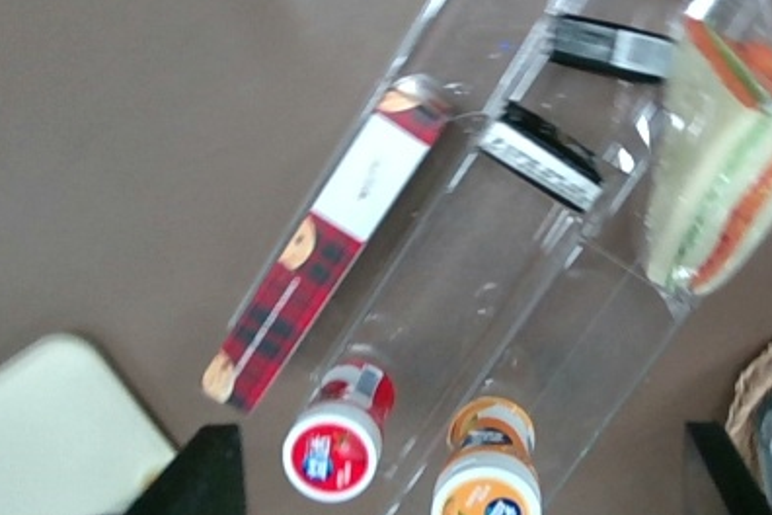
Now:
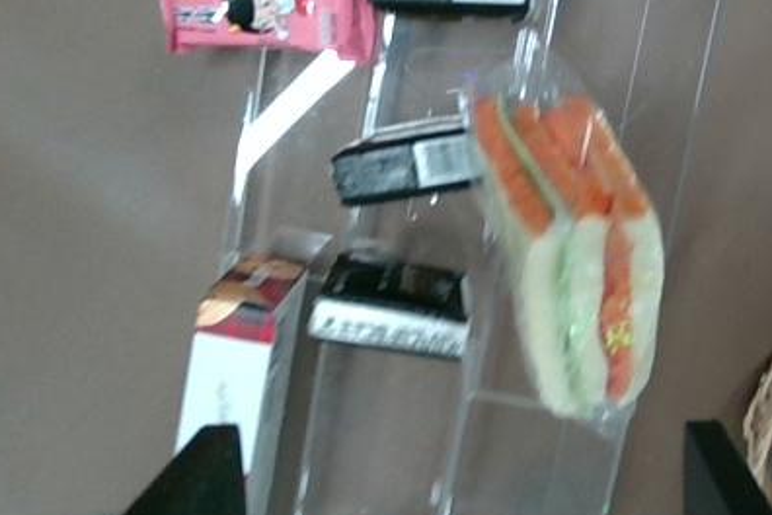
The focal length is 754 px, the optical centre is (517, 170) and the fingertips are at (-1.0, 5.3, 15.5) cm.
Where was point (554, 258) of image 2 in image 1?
[749, 131]
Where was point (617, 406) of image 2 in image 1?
[693, 292]
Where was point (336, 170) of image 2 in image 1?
[558, 25]
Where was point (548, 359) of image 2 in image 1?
[680, 221]
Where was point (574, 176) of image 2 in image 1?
out of view
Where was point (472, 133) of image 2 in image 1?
[679, 37]
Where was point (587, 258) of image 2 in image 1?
[771, 142]
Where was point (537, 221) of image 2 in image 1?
[746, 99]
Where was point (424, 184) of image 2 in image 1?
[620, 65]
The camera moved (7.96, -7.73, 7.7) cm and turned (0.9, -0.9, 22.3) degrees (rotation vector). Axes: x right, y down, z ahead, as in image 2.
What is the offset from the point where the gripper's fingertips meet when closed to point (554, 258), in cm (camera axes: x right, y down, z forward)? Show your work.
Same point in image 1: (749, 131)
Lens distortion: small
Corrected for the turn = (749, 131) rotated by (-0.9, 0.9, -22.3) degrees = (731, 55)
Shift in y = 55 - 258 = -203 px
Pixels from centre = 55 - 170 = -115 px
Depth = (focal length * move down - pixels from centre * move ahead) / shift = (754 * (-7.73) - (-115) * 7.7) / (-203) = (-5828.42 - (-885.5)) / (-203) = -4942.92 / (-203) = 24.3 cm
Right of the camera = (x - centre x) * depth / focal length = (554 - 517) * 24.3 / 754 = 1.2 cm
Down from the camera = (y - centre y) * depth / focal length = (258 - 170) * 24.3 / 754 = 2.8 cm
Offset = (right, down, depth) - fingertips = (1.2, 2.8, 24.3) - (-1.0, 5.3, 15.5) = (2.2, -2.5, 8.8) cm
Is that point where the fingertips would close? no
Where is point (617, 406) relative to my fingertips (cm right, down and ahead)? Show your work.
Same point in image 1: (693, 292)
Lens distortion: small
Corrected for the turn = (693, 292) rotated by (-0.9, 0.9, -22.3) degrees = (741, 226)
Shift in y = 226 - 406 = -180 px
Pixels from centre = 226 - 170 = 56 px
Depth = (focal length * move down - pixels from centre * move ahead) / shift = (754 * (-7.73) - 56 * 7.7) / (-180) = (-5828.42 - 431.2) / (-180) = -6259.62 / (-180) = 34.8 cm
Right of the camera = (x - centre x) * depth / focal length = (617 - 517) * 34.8 / 754 = 4.6 cm
Down from the camera = (y - centre y) * depth / focal length = (406 - 170) * 34.8 / 754 = 10.9 cm
Offset = (right, down, depth) - fingertips = (4.6, 10.9, 34.8) - (-1.0, 5.3, 15.5) = (5.6, 5.6, 19.3) cm
Is that point where the fingertips would close? no
